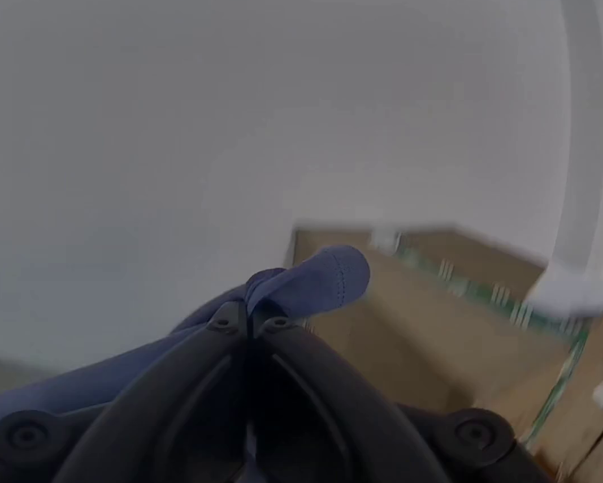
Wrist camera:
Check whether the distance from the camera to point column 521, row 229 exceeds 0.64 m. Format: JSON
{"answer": true}
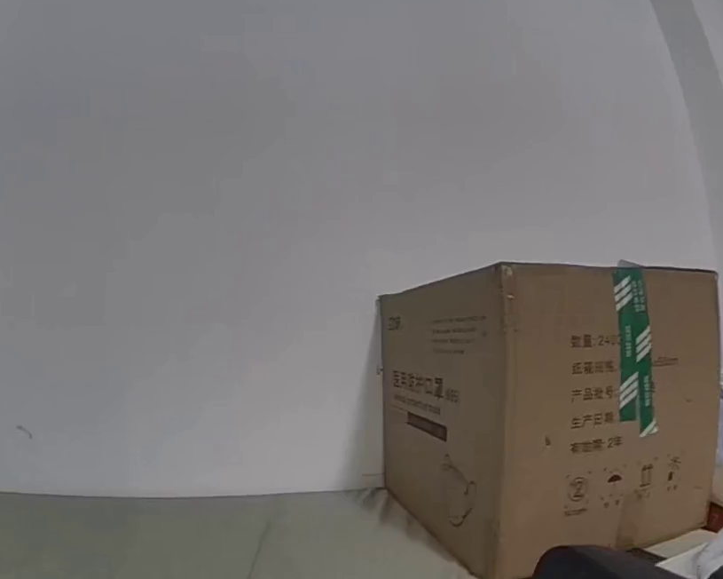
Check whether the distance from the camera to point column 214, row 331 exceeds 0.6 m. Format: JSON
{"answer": true}
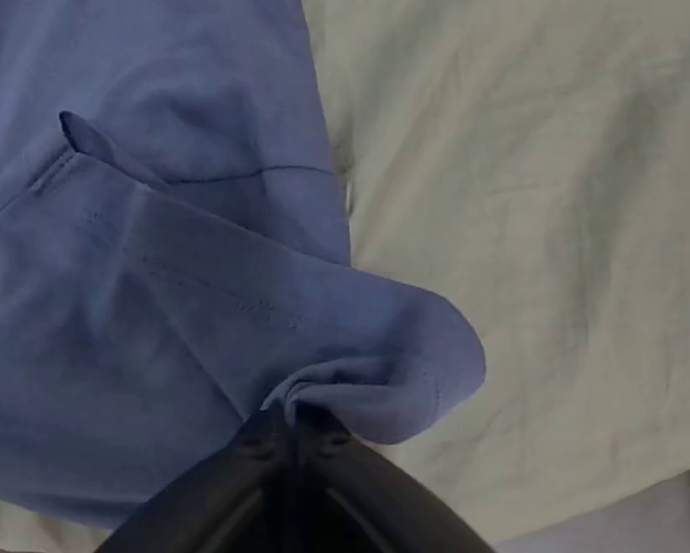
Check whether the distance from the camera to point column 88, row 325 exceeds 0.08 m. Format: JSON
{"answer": true}
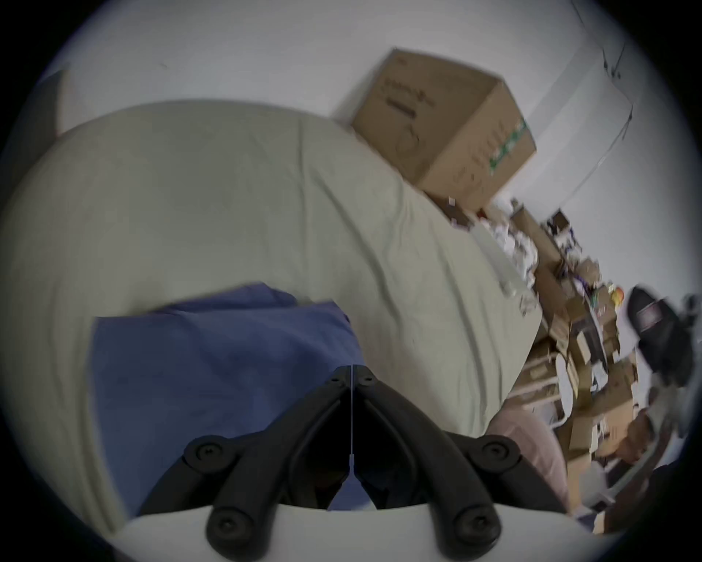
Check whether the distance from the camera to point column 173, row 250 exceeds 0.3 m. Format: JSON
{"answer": false}
